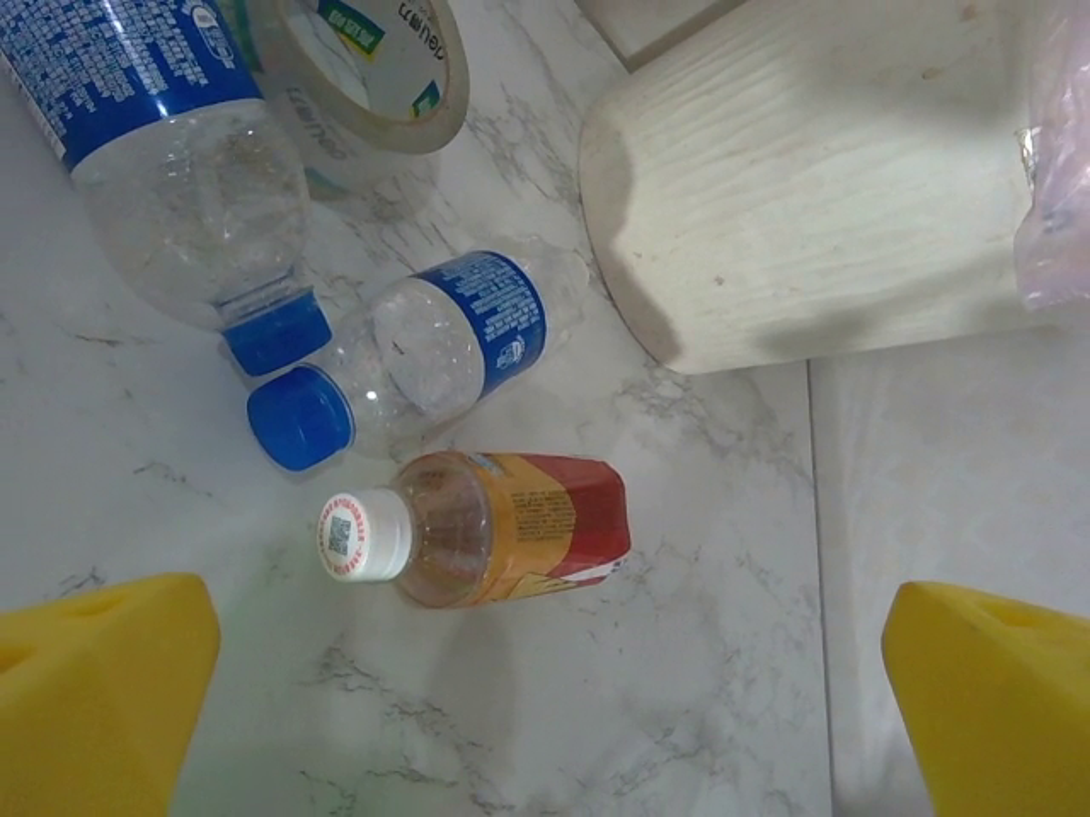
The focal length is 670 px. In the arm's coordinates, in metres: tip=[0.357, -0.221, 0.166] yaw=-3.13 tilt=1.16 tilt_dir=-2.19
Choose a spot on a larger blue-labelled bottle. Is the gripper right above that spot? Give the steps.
Larger blue-labelled bottle: pixel (142, 94)
Spot straight below the gripper: (111, 610)
Offset right in the image ≈ -0.037 m, ignoring height (the point only appears right of the landing spot because of the viewpoint)
Offset up in the image ≈ 0.121 m
Image right, in the arm's axes = (cos(yaw), sin(yaw)) = (cos(-3.13), sin(-3.13)) = (-1.000, -0.012)
Image up, in the arm's axes = (-sin(yaw), cos(yaw)) = (0.012, -1.000)
Move = offset right × image right + offset up × image up = -0.037 × (-1.000, -0.012) + 0.121 × (0.012, -1.000) = (0.038, -0.121) m
Target = tip + move = (0.357, -0.221) + (0.038, -0.121) = (0.395, -0.342) m
Length of the move = √(0.038² + (-0.121)²) = 0.127 m
Lined up (within 0.02 m)? 0.127 ≥ 0.02, so no
